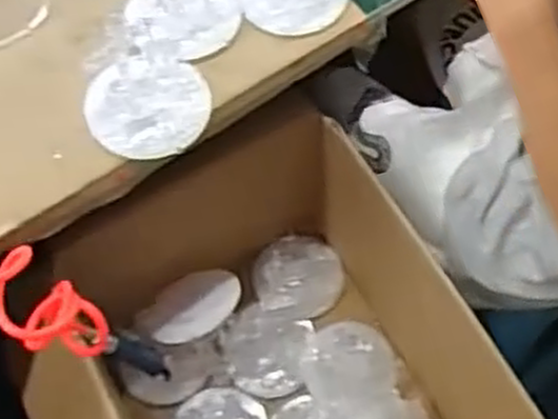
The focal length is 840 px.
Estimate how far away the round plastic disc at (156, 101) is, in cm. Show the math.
Edges: (83, 108), (212, 108)
Physical size ≈ 14.0 cm
Size in the image = 212 - 83 = 129 px
Distance from the camera = focal length * physical size / size in the image = 840 * 14.0 / 129 = 91.2 cm
